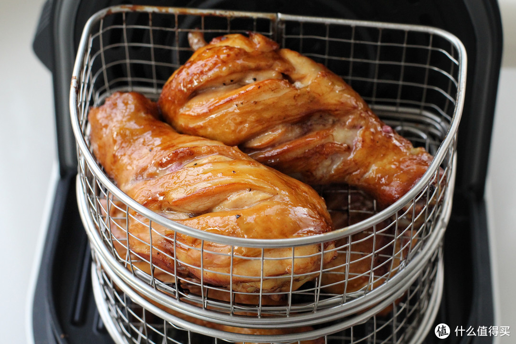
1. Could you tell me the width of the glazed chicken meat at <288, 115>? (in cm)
5.8 centimeters
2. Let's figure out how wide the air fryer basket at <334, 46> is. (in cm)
20.6 centimeters
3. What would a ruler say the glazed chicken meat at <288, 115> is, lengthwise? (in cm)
13.7 centimeters
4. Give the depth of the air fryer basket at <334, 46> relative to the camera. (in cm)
51.7 centimeters
